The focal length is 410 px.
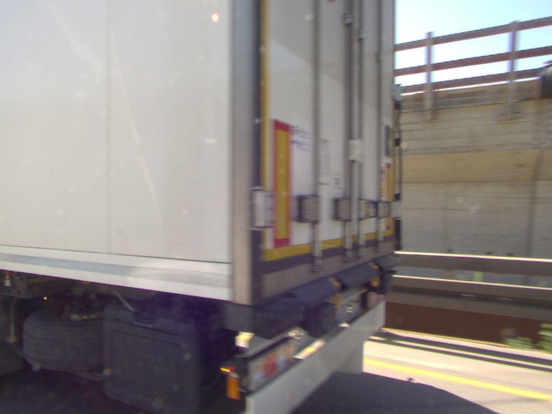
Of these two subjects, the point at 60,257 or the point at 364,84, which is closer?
the point at 364,84

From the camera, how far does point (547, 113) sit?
7751 millimetres

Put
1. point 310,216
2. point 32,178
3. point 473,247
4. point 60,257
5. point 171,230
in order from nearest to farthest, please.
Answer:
point 310,216 → point 171,230 → point 60,257 → point 32,178 → point 473,247

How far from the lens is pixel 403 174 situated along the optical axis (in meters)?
3.13

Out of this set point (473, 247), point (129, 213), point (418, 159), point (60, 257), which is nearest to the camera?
point (129, 213)

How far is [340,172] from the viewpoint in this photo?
190 cm

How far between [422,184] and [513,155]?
5470mm

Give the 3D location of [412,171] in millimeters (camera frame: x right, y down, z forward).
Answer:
(1050, -264, 3279)

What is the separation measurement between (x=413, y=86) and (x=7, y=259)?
10.3ft

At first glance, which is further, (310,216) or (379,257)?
(379,257)

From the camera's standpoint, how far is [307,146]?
157 cm

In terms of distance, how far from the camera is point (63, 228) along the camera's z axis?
229 cm

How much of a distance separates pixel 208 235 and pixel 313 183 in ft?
1.62

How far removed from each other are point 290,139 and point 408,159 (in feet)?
5.97

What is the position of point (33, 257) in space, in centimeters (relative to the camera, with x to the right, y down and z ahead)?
(-142, 29, 233)

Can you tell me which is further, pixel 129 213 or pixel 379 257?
pixel 379 257

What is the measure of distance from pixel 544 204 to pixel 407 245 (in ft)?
23.1

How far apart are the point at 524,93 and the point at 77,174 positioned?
8220 mm

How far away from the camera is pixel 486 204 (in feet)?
30.1

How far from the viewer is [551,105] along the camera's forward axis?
775 cm

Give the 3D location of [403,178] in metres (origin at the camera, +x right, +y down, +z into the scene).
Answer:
(0.93, -0.20, 3.13)

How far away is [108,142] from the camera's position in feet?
6.99

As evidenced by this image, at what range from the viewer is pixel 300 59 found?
5.30ft
